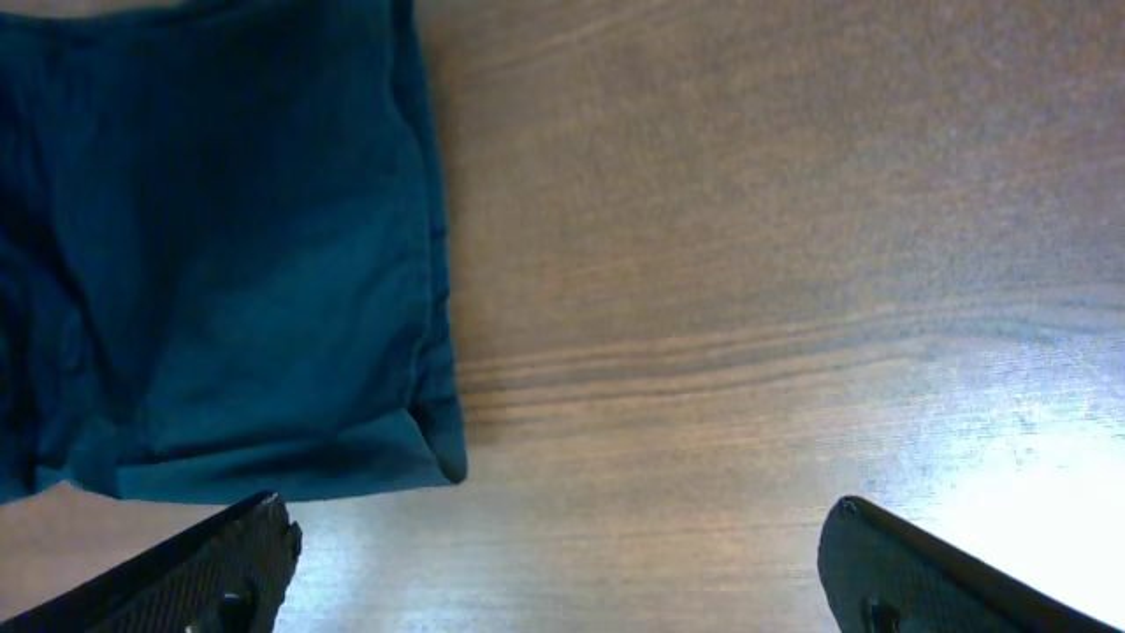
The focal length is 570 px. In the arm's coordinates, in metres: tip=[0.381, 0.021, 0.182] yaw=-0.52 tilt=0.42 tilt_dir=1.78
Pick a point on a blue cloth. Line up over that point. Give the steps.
Blue cloth: pixel (229, 350)
Going straight down, the gripper lands at: (672, 340)
Gap right in the image ≈ -0.270 m
Gap up in the image ≈ -0.020 m
Image right, in the arm's axes = (cos(yaw), sin(yaw)) = (cos(-0.52), sin(-0.52)) = (0.868, -0.497)
Image up, in the arm's axes = (-sin(yaw), cos(yaw)) = (0.497, 0.868)
Move = gap right * image right + gap up * image up = -0.270 * (0.868, -0.497) + (-0.020) * (0.497, 0.868) = (-0.244, 0.117) m
Target = tip + move = (0.381, 0.021) + (-0.244, 0.117) = (0.137, 0.138) m
Length of the move = sqrt((-0.244)^2 + 0.117^2) = 0.271 m
Lined up already (within 0.02 m)? 0.271 >= 0.02, so no
